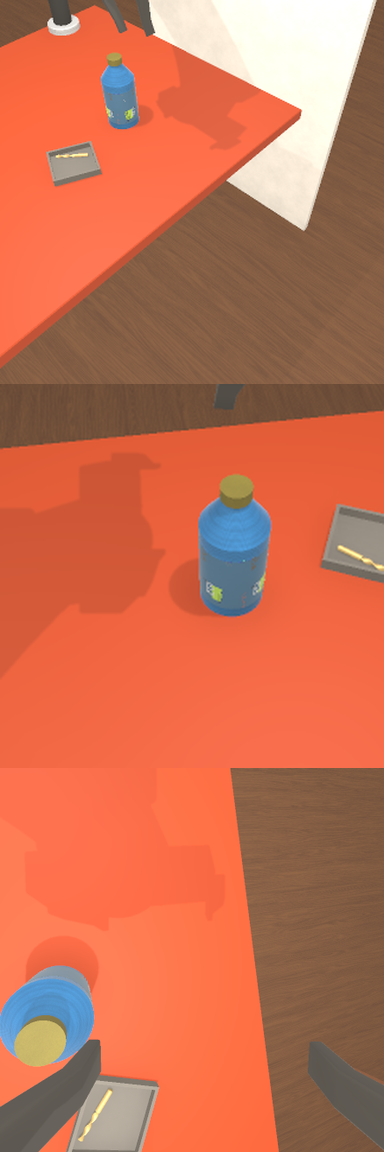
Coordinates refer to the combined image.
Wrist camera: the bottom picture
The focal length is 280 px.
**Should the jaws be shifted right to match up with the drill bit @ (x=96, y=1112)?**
no

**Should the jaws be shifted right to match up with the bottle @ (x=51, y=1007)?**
no

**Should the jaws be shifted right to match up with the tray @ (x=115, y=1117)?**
no

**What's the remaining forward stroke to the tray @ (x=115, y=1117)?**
About 0.203 m along the axis.

